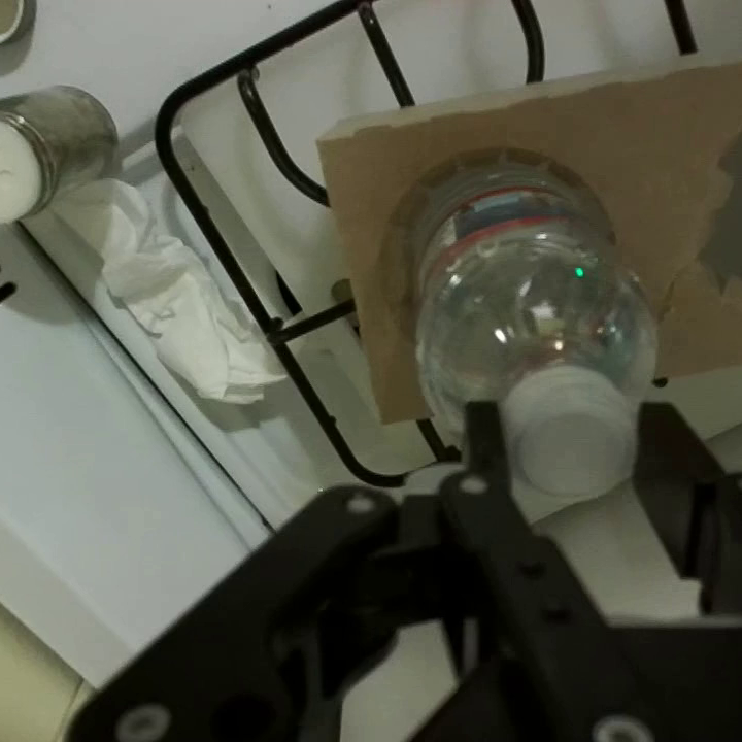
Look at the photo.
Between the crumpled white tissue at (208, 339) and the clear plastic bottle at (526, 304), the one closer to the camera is the clear plastic bottle.
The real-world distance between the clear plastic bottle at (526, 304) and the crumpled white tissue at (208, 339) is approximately 24.7 centimetres.
